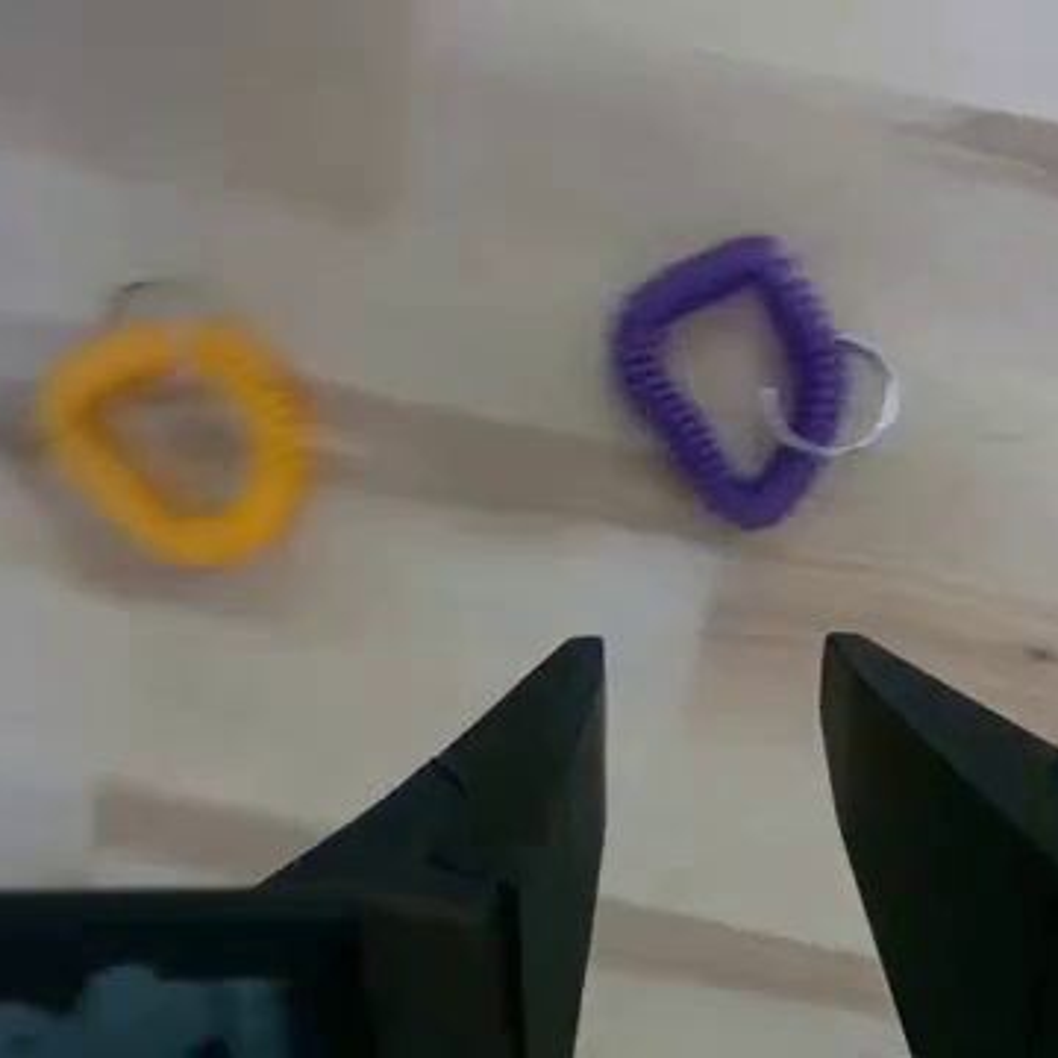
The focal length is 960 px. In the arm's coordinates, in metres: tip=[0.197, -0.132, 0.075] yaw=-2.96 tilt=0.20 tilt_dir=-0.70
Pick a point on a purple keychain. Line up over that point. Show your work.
Purple keychain: at (747, 263)
Going straight down, the gripper lands at: (749, 532)
Error right in the image ≈ -0.002 m
Error up in the image ≈ 0.052 m
Image right, in the arm's axes = (cos(yaw), sin(yaw)) = (cos(-2.96), sin(-2.96)) = (-0.984, -0.181)
Image up, in the arm's axes = (-sin(yaw), cos(yaw)) = (0.181, -0.984)
Move = error right · image right + error up · image up = -0.002 · (-0.984, -0.181) + 0.052 · (0.181, -0.984) = (0.011, -0.051) m
Target = tip + move = (0.197, -0.132) + (0.011, -0.051) = (0.208, -0.183) m
Distance to move = √(0.011² + (-0.051)²) = 0.052 m
Lined up before moving (within 0.02 m)? 0.052 ≥ 0.02, so no
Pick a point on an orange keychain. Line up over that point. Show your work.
Orange keychain: at (148, 351)
Going straight down, the gripper lands at: (749, 532)
Error right in the image ≈ -0.123 m
Error up in the image ≈ 0.036 m
Image right, in the arm's axes = (cos(yaw), sin(yaw)) = (cos(-2.96), sin(-2.96)) = (-0.984, -0.181)
Image up, in the arm's axes = (-sin(yaw), cos(yaw)) = (0.181, -0.984)
Move = error right · image right + error up · image up = -0.123 · (-0.984, -0.181) + 0.036 · (0.181, -0.984) = (0.128, -0.013) m
Target = tip + move = (0.197, -0.132) + (0.128, -0.013) = (0.325, -0.145) m
Distance to move = √(0.128² + (-0.013)²) = 0.129 m
Lined up before moving (within 0.02 m)? 0.129 ≥ 0.02, so no
